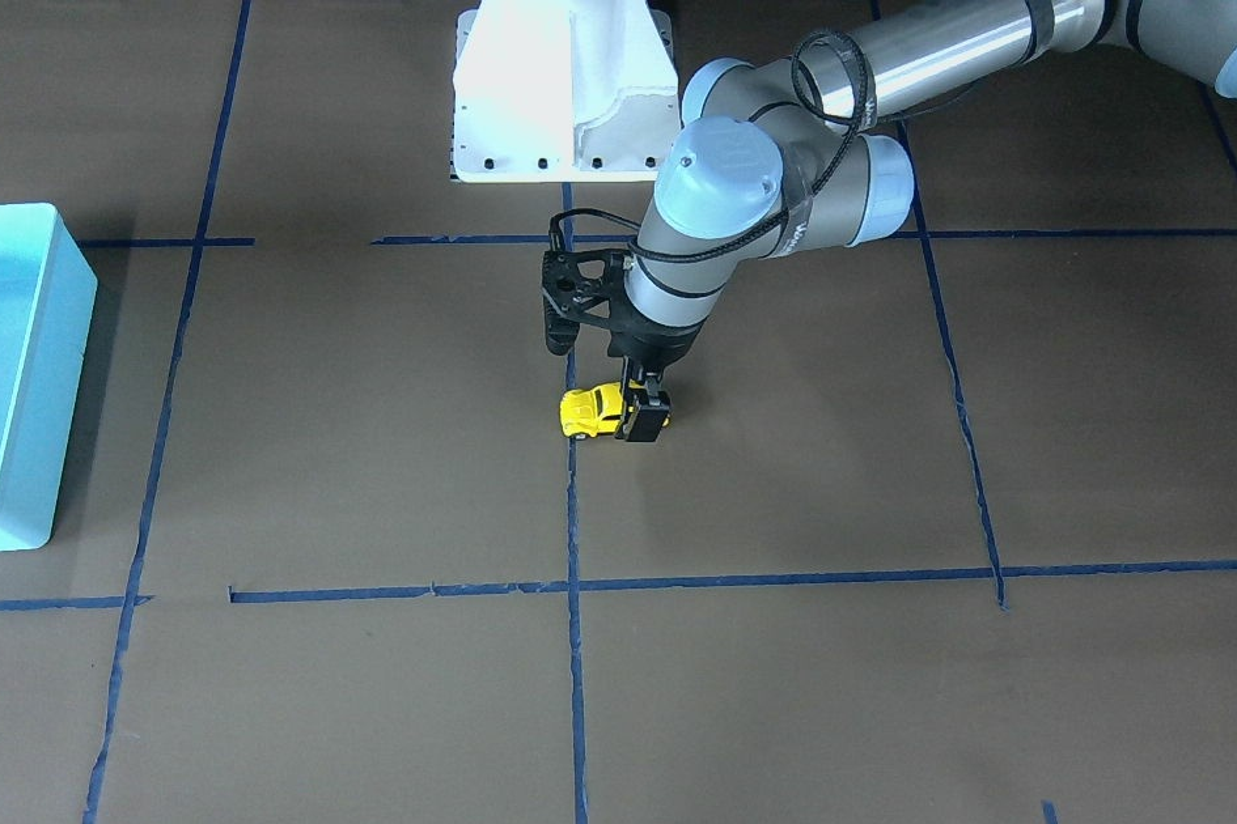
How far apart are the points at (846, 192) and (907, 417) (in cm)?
34.9
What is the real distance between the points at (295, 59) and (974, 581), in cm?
97.0
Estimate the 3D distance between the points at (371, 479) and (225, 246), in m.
0.324
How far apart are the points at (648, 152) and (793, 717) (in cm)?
64.0
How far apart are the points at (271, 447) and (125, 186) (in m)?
0.381
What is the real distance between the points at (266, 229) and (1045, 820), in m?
0.958
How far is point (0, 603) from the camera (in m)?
0.805
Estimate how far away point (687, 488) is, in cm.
87.8
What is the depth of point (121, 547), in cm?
83.2
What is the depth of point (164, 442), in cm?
87.7
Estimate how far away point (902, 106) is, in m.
0.760
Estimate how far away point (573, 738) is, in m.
0.779
